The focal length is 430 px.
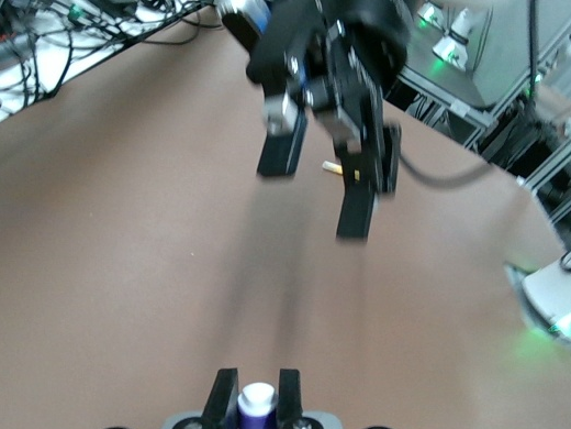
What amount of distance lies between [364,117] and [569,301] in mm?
714

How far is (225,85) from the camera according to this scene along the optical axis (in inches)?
37.90

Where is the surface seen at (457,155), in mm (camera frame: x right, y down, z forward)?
(535, -182, 1332)

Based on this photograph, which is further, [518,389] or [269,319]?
[518,389]

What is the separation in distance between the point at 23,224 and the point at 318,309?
0.377 metres

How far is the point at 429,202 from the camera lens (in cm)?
99.5

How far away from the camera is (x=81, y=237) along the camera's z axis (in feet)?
1.631

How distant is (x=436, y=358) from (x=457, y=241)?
36.5 cm

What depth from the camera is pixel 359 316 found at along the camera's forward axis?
1.998ft

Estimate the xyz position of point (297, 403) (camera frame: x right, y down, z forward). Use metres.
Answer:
(0.004, 0.060, 0.132)

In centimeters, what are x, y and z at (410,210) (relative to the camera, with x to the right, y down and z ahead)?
(26.8, -0.8, 91.9)

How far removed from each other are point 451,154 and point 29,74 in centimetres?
112.3

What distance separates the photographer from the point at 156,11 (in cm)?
102.5

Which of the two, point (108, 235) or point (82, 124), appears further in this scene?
point (82, 124)

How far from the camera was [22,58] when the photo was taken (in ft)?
2.184

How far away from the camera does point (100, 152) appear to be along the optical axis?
0.618 m

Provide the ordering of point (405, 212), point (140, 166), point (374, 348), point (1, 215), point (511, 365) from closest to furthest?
point (1, 215) → point (374, 348) → point (140, 166) → point (511, 365) → point (405, 212)

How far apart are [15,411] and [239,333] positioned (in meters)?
0.231

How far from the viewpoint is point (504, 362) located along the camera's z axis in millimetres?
681

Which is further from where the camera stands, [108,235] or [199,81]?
[199,81]

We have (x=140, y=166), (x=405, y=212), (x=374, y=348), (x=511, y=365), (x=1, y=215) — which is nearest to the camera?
(x=1, y=215)

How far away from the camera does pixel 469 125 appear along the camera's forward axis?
1.967 m

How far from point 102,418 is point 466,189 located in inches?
41.53
